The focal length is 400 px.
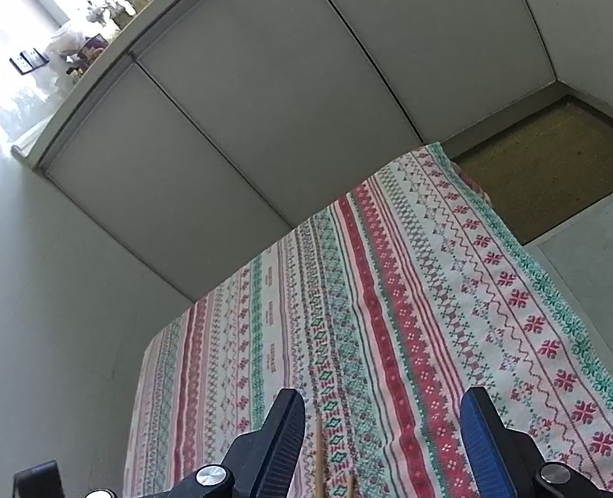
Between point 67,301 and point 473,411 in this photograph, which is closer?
point 473,411

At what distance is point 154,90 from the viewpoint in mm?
844

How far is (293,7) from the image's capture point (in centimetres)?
75.9

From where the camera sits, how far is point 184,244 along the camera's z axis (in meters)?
1.10

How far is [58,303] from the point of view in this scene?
0.80m

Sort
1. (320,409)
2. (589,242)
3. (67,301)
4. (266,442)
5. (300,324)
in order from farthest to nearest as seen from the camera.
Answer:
(67,301)
(589,242)
(300,324)
(320,409)
(266,442)

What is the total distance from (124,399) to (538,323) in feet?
2.81

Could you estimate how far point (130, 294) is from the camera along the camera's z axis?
40.10 inches

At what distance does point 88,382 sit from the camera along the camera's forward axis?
754 mm

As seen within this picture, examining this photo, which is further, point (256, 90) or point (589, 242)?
point (256, 90)

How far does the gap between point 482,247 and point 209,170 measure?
76.7 centimetres

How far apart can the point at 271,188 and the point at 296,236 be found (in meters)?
0.45

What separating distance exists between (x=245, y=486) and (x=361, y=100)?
92.0 cm

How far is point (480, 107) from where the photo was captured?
903 mm

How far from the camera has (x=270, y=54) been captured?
2.688ft

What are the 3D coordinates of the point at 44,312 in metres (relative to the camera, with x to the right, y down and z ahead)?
(-0.589, 0.116, 0.752)

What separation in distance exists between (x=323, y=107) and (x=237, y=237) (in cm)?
41.6

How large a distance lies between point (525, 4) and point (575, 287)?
2.240 feet

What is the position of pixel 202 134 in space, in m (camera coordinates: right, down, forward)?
(-0.255, -0.274, 0.919)

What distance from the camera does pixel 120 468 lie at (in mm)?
685

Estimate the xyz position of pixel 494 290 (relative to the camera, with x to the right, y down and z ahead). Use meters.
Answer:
(0.159, 0.034, 0.316)

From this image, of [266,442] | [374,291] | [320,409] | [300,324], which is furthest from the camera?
[300,324]

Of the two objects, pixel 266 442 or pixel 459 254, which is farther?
pixel 459 254
